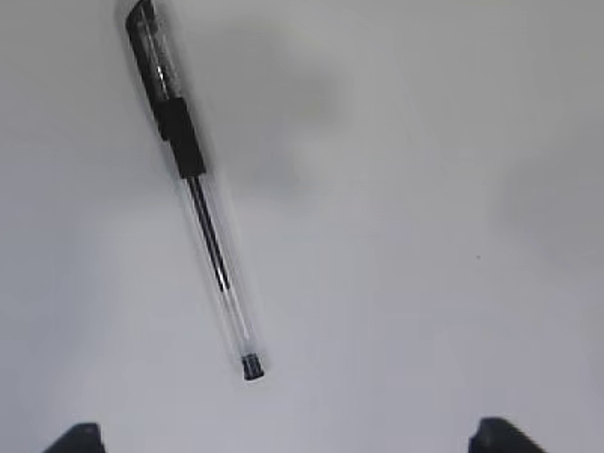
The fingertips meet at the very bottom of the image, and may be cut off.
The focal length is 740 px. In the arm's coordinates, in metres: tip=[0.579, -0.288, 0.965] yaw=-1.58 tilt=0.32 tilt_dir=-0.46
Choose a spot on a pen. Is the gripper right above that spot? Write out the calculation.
Pen: pixel (193, 182)
Spot straight below the gripper: (213, 292)
Offset right in the picture ≈ -0.007 m
Offset up in the picture ≈ 0.043 m
Picture right, in the arm's axes = (cos(yaw), sin(yaw)) = (cos(-1.58), sin(-1.58)) = (-0.009, -1.000)
Picture up, in the arm's axes = (-sin(yaw), cos(yaw)) = (1.000, -0.009)
Move = offset right × picture right + offset up × picture up = -0.007 × (-0.009, -1.000) + 0.043 × (1.000, -0.009) = (0.043, 0.007) m
Goal = tip + move = (0.579, -0.288) + (0.043, 0.007) = (0.622, -0.281) m
Length of the move = √(0.043² + 0.007²) = 0.044 m
Lined up (within 0.02 m)? 0.044 ≥ 0.02, so no
